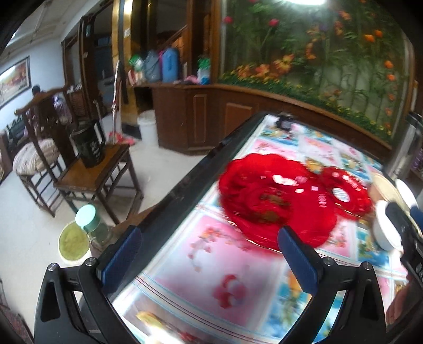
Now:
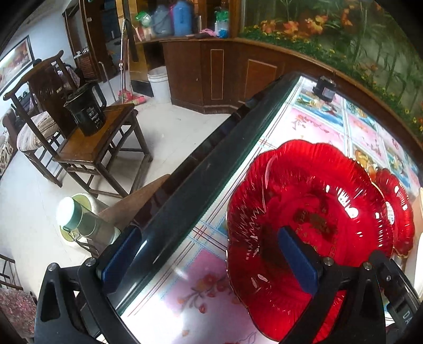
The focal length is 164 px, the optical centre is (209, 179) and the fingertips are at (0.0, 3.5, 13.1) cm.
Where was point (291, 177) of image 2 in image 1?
[253, 176]
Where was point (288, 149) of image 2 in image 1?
[248, 159]
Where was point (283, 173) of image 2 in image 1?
[248, 174]
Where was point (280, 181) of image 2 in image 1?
[245, 180]
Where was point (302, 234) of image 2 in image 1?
[265, 206]
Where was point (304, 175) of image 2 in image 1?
[262, 175]
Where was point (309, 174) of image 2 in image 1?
[264, 174]
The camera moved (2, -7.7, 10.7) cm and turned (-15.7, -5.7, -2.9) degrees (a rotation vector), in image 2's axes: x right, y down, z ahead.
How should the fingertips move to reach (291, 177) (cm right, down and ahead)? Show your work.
Same point in image 1: (253, 176)
Lens distortion: small
Corrected for the turn = (253, 176) rotated by (15.7, 5.7, 2.9) degrees = (275, 132)
Parallax in y = 132 − 177 = -45 px
Pixels from centre = 132 − 179 = -47 px
Depth = (focal length × move down − pixels from centre × move ahead) / parallax = (164 × (-7.7) − (-47) × 10.7) / (-45) = (-1262.8 − (-502.9)) / (-45) = -759.9 / (-45) = 16.9 cm
Right of the camera ≈ 9.3 cm
Down from the camera ≈ -0.2 cm
Offset = (right, down, depth) − fingertips = (9.3, -0.2, 16.9) − (0.0, 3.5, 13.1) = (9.3, -3.7, 3.8) cm
Between the fingers? no
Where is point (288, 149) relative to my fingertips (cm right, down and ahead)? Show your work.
Same point in image 1: (248, 159)
Lens distortion: small
Corrected for the turn = (248, 159) rotated by (15.7, 5.7, 2.9) degrees = (272, 112)
Parallax in y = 112 − 149 = -37 px
Pixels from centre = 112 − 179 = -67 px
Depth = (focal length × move down − pixels from centre × move ahead) / parallax = (164 × (-7.7) − (-67) × 10.7) / (-37) = (-1262.8 − (-716.9)) / (-37) = -545.9 / (-37) = 14.8 cm
Right of the camera ≈ 7.9 cm
Down from the camera ≈ -3.0 cm
Offset = (right, down, depth) − fingertips = (7.9, -3.0, 14.8) − (0.0, 3.5, 13.1) = (7.9, -6.5, 1.7) cm
Between the fingers? no
